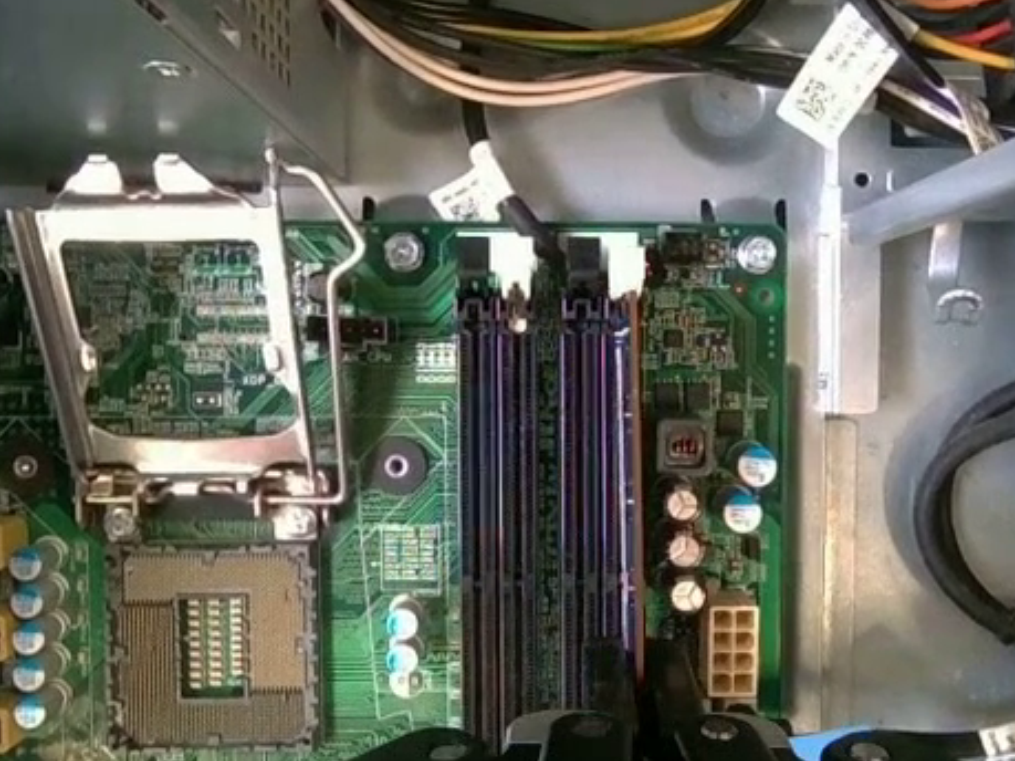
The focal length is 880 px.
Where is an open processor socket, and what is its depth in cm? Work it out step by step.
Position in the image: (213, 651)
Opposite edges: (111, 647), (315, 647)
Apparent size = 315 - 111 = 204 px
True size: about 4.1 cm
Depth = focal length * true size / apparent size = 880 * 4.1 / 204 = 17.7 cm
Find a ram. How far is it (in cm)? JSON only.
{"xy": [624, 494], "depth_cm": 17.1}
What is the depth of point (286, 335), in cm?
15.6
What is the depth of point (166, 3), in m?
0.096
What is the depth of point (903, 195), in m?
0.152
